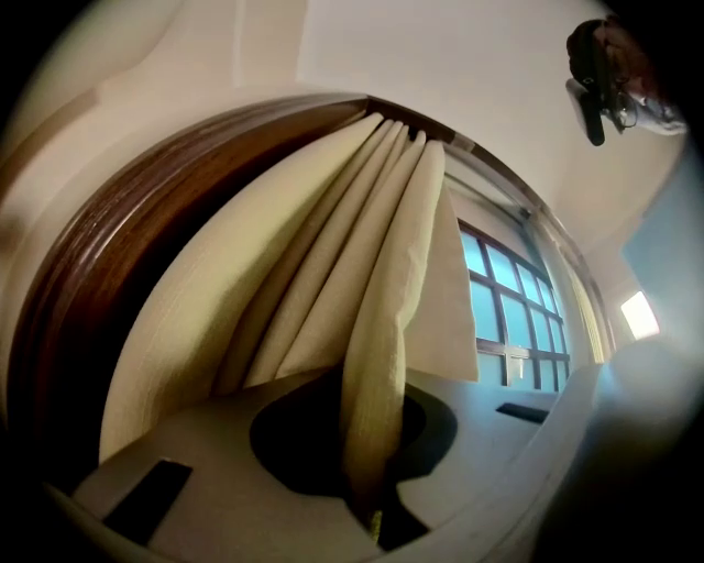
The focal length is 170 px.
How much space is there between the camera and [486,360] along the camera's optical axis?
14.95 inches

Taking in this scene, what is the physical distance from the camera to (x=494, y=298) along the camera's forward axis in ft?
1.653

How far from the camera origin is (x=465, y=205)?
78.4cm

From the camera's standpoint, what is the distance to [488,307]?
477mm

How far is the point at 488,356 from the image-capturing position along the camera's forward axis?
0.386 metres

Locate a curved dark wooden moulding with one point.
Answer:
[120,287]

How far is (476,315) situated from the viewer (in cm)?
45.0

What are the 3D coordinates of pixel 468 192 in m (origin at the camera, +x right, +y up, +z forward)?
(0.796, 0.559, 0.882)

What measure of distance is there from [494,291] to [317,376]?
733mm

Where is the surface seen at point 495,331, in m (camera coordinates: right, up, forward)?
(0.501, -0.184, 0.435)

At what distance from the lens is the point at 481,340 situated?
40.6 centimetres

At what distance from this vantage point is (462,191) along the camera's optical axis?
0.864 metres
